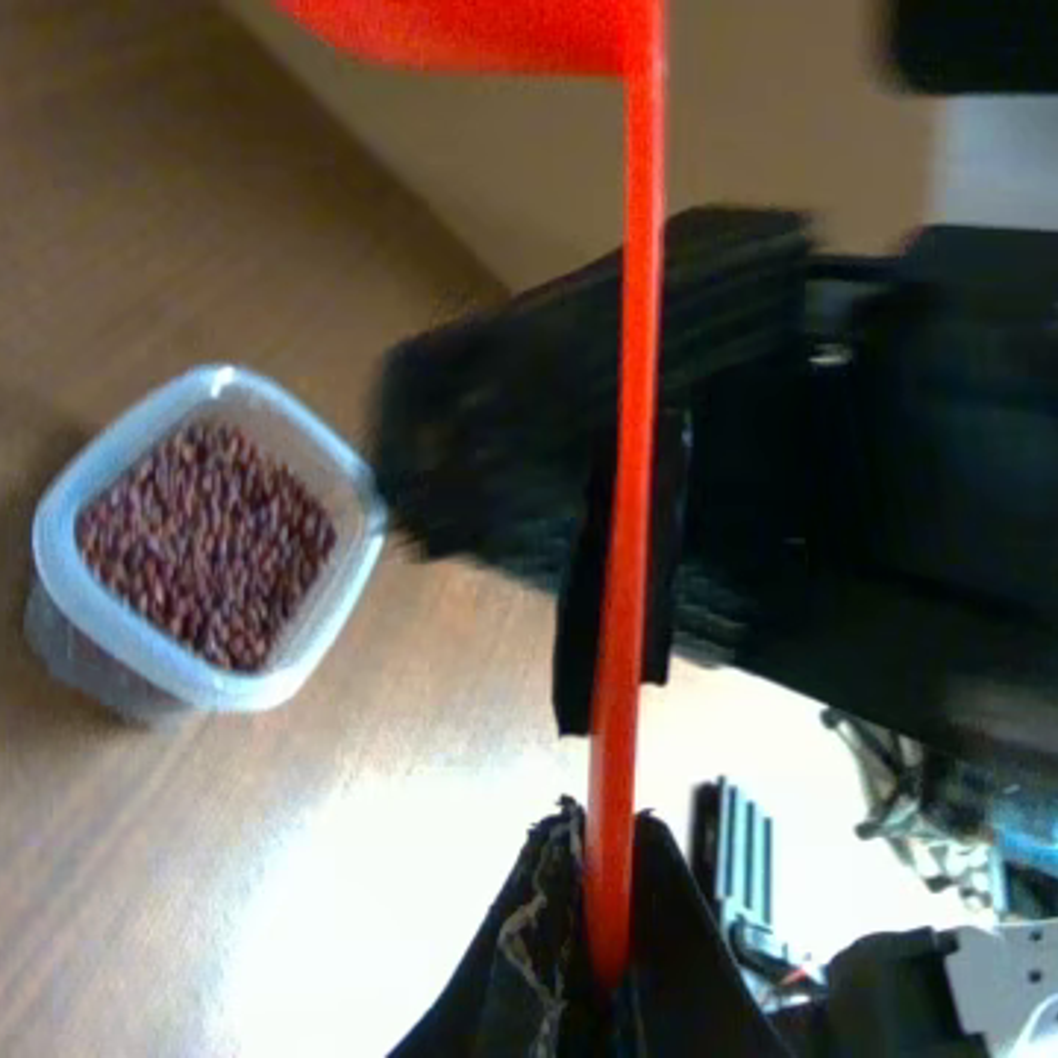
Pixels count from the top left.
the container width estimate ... 12 centimeters
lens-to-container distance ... 33 centimeters
